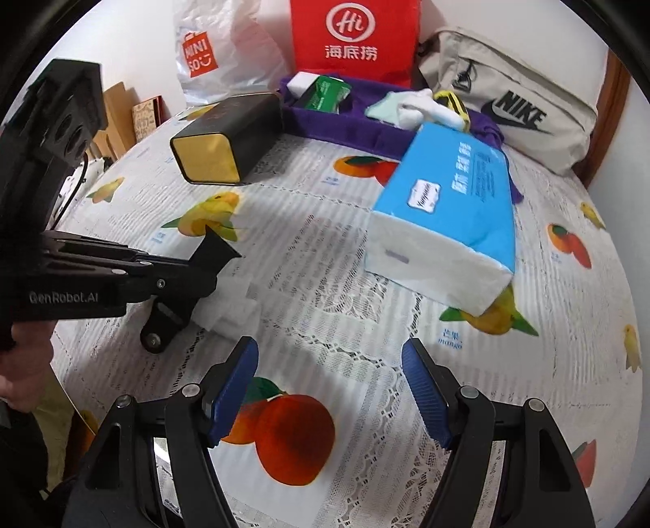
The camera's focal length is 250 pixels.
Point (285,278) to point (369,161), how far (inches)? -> My estimate is 6.5 in.
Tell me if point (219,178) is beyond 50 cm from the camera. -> no
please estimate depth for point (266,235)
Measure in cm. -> 18.9 cm.
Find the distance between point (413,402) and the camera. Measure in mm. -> Estimated at 122 mm.
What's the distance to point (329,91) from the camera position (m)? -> Approximately 0.300 m.
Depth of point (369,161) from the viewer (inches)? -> Its depth is about 9.7 in.
